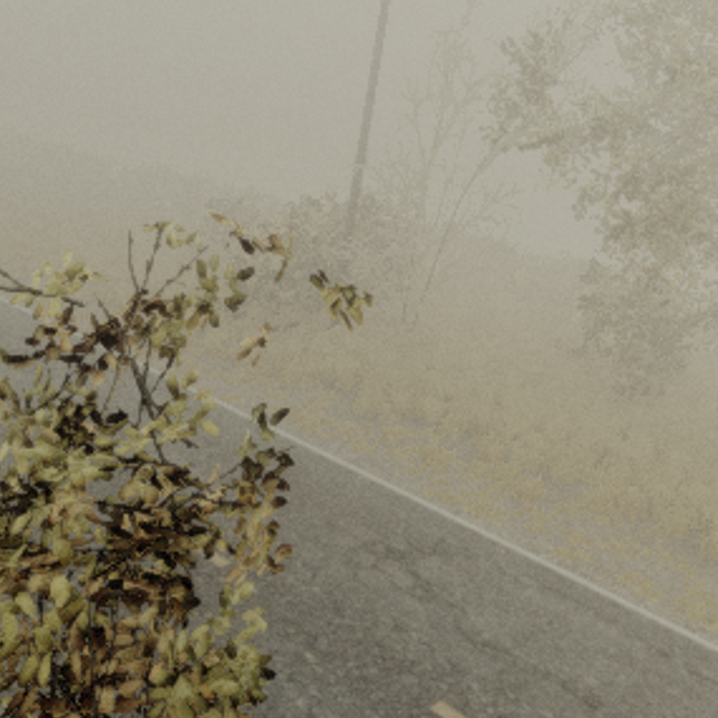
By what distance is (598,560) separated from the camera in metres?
12.8

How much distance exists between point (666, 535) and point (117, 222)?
84.3 ft

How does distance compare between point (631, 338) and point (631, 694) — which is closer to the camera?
point (631, 694)

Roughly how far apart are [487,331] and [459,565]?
12.9m

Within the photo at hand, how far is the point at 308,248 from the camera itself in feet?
72.2

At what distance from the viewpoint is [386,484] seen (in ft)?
46.7

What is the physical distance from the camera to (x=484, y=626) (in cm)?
1064

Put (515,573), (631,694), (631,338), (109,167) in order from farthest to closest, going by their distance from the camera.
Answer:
1. (109,167)
2. (631,338)
3. (515,573)
4. (631,694)

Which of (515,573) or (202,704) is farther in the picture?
(515,573)

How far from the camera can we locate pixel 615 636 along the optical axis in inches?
422

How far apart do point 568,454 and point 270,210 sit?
2331cm

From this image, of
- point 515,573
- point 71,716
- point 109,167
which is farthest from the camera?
point 109,167

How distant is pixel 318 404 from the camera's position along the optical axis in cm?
1776

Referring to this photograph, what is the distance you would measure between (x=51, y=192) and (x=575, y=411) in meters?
29.1

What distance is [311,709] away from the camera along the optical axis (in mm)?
9140

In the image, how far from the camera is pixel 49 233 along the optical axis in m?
30.0

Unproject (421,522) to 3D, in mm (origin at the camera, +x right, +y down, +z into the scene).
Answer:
(1068, 2468, 13068)

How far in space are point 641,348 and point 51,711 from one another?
16755 millimetres

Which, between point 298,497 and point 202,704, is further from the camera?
point 298,497
